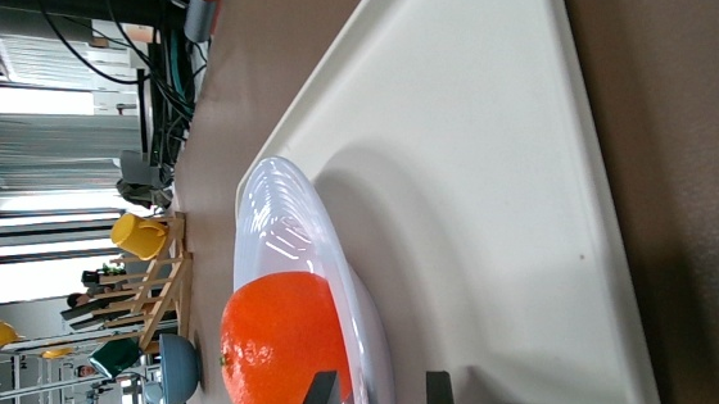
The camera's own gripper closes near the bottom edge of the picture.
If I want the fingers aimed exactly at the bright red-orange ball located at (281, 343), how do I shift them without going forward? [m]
0.043 metres left / 0.003 metres up.

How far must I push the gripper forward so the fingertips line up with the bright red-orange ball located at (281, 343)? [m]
~0.040 metres.

